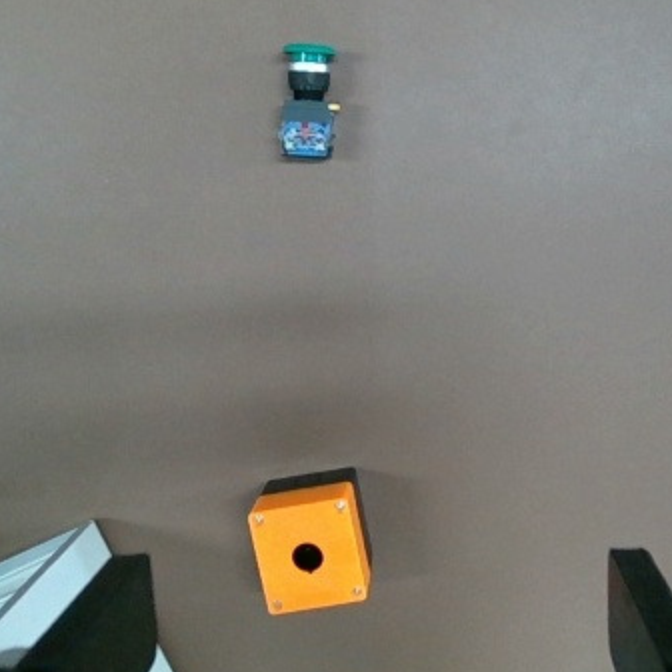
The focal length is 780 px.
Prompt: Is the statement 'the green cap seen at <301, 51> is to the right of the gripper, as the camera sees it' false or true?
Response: false

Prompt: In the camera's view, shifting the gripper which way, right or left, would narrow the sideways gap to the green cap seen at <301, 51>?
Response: left

